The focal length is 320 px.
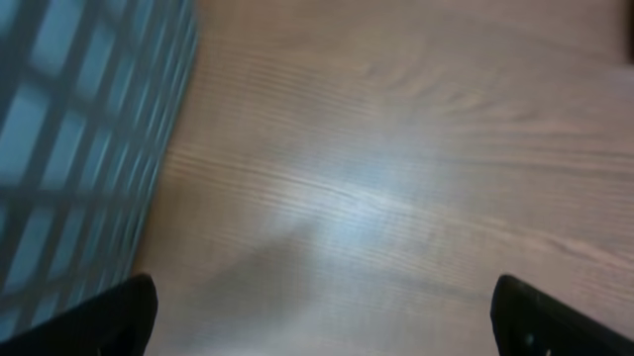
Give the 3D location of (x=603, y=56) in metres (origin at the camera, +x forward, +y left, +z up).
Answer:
(0.353, -0.316, 0.136)

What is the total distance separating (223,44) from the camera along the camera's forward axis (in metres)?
0.303

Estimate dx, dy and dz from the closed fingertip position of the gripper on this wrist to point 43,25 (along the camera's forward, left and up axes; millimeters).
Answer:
(5, 86, 82)

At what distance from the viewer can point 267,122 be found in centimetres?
29.9

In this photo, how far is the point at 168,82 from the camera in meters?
0.235

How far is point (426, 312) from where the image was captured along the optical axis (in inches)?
11.67

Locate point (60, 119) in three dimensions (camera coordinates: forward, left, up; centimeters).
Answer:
(11.8, 9.6, 2.2)

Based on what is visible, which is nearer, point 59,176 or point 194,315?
point 59,176

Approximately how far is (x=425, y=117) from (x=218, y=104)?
20.0 cm

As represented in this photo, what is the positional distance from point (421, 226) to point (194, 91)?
24.7 cm

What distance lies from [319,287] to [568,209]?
26.6 cm

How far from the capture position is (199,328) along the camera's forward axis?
272 mm

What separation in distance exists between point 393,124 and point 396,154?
1.20 inches

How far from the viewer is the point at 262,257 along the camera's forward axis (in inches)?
11.21

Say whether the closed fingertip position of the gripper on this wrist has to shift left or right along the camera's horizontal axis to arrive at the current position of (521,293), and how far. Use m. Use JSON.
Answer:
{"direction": "right", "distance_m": 0.052}

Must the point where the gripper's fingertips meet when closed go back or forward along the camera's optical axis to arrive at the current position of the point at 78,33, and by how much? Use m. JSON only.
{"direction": "forward", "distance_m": 0.022}

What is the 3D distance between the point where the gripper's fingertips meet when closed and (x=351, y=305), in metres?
0.212

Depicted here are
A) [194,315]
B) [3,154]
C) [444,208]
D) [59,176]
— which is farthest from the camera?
[444,208]

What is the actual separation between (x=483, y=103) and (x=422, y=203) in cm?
12.5

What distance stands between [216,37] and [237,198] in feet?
0.507

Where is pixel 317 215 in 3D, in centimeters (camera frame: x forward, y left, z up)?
(29.5, 0.1, -3.3)

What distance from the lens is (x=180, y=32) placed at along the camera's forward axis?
22.9 centimetres

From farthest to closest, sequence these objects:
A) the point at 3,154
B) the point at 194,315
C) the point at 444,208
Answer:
the point at 444,208 > the point at 194,315 > the point at 3,154

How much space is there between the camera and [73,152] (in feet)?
0.434

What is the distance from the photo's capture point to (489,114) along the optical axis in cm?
32.8

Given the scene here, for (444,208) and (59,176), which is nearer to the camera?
(59,176)

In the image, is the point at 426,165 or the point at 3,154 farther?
the point at 426,165
